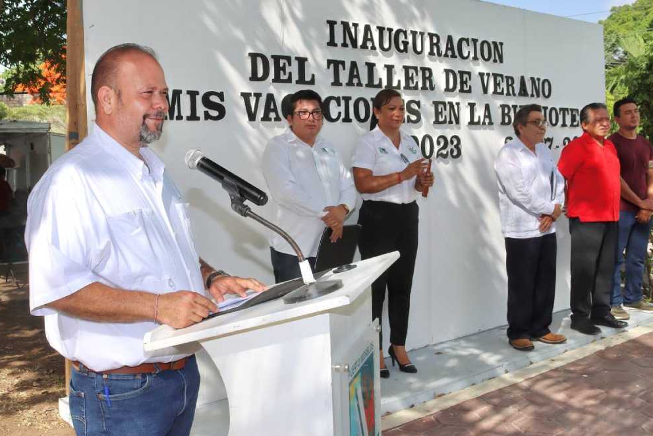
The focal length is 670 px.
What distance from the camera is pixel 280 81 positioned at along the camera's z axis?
16.1 ft

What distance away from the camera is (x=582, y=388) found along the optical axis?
4.81 m

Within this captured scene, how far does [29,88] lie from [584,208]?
10.9 m

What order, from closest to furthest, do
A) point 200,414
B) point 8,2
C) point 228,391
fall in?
point 228,391 → point 200,414 → point 8,2

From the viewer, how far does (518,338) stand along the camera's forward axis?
569 centimetres

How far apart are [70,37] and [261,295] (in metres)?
2.83

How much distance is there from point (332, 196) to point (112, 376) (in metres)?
2.83

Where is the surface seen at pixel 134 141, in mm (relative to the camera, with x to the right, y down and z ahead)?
(-581, -232, 2053)

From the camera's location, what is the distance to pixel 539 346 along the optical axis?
574cm

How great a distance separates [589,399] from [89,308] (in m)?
3.83

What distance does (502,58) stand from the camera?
6425mm

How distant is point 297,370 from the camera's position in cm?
192

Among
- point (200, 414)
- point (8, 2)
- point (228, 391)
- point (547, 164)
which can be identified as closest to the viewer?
point (228, 391)

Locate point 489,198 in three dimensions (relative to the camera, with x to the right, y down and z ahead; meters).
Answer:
(1.53, -0.18, 6.30)

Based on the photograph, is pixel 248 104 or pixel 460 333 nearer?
pixel 248 104

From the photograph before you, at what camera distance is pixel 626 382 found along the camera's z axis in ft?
16.1

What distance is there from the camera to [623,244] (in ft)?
21.6

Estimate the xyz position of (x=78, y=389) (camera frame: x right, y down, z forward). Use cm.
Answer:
(-72, 50, 198)

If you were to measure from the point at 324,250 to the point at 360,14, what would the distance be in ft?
6.93

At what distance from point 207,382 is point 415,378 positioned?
5.02 feet

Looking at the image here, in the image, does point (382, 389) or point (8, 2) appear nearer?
point (382, 389)

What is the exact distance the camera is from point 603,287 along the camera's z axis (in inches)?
243

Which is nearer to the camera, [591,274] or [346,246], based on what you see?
[346,246]
